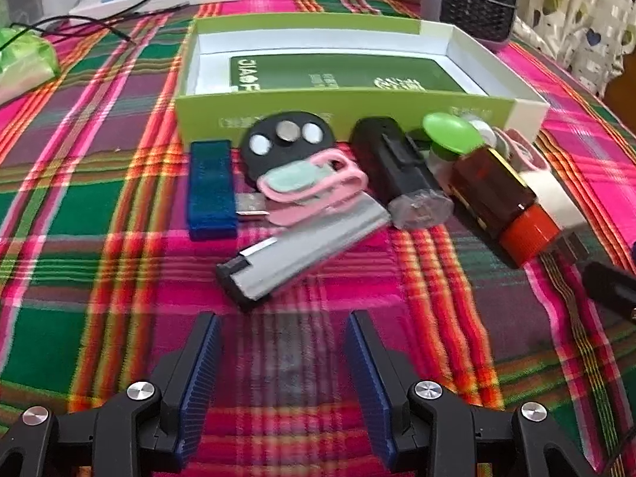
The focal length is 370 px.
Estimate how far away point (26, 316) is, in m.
0.125
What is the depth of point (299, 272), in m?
0.137
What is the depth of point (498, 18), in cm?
29.7
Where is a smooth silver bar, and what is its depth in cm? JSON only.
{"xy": [302, 252], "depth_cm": 14.1}
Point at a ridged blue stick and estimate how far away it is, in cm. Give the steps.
Pixel: (211, 194)
Edge pixels: (187, 192), (234, 188)
Span in pixels = sqrt((234 - 187)^2 + (192 - 188)^2) = 47 px
True span: about 2.1 cm
Distance from the camera = focal length * true span / span in pixels = 370 * 2.1 / 47 = 16.5 cm
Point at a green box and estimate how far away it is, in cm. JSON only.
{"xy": [360, 104], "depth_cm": 18.1}
